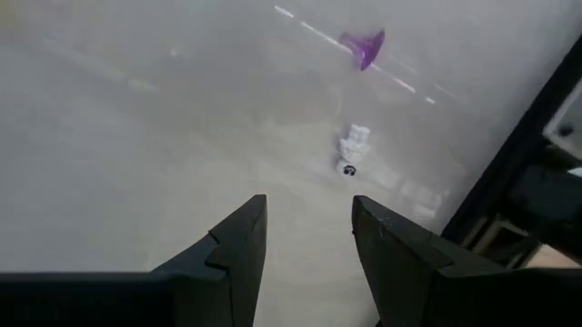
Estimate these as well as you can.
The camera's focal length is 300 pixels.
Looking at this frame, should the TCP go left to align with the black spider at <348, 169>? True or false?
false
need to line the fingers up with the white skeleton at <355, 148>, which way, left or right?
right
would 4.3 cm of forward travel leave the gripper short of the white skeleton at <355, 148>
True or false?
true
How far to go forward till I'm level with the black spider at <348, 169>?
about 88 mm
